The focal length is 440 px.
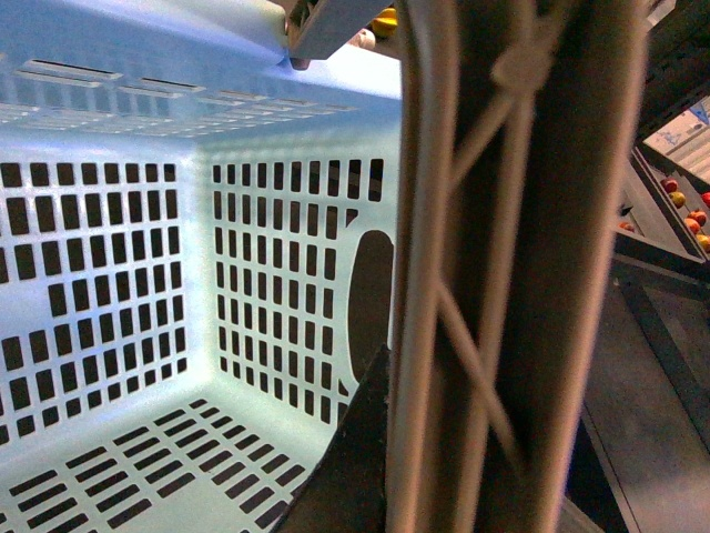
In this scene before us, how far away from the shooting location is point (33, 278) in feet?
0.877

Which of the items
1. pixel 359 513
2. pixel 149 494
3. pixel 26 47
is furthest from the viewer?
pixel 149 494

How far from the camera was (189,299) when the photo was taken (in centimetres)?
35.1

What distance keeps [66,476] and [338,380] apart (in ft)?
0.594

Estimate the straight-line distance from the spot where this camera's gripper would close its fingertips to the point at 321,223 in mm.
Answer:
188

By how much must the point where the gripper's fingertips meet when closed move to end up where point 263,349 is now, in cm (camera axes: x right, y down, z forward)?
(-8.0, 4.0, 23.8)

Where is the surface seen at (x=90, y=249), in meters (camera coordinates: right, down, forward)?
(-0.174, -0.015, 0.289)

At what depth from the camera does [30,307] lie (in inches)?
10.60

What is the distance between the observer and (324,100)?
0.179 m

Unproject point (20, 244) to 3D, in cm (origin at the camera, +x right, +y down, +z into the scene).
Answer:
(-19.6, -1.6, 25.8)

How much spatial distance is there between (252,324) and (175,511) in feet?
0.436

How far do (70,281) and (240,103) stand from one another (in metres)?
0.185

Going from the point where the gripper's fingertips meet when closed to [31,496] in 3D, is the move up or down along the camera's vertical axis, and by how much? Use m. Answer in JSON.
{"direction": "down", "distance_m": 0.114}

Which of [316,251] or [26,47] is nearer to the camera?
[26,47]

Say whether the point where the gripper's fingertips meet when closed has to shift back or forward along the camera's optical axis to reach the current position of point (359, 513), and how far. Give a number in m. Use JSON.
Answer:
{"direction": "back", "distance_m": 0.039}

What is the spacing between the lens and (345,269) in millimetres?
278

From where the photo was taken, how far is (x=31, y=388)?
10.94 inches

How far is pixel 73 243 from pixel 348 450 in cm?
27.9

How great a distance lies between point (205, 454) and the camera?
30.3 centimetres

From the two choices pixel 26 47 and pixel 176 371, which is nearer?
pixel 26 47

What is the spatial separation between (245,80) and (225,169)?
184 mm

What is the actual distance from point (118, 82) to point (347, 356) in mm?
202

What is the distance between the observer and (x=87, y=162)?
0.276 metres

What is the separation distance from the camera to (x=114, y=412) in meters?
0.320

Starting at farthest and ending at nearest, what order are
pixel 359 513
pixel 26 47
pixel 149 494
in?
pixel 149 494 > pixel 26 47 > pixel 359 513

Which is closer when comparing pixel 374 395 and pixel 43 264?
pixel 374 395

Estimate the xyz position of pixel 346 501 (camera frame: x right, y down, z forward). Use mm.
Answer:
(-1, 33, 64)
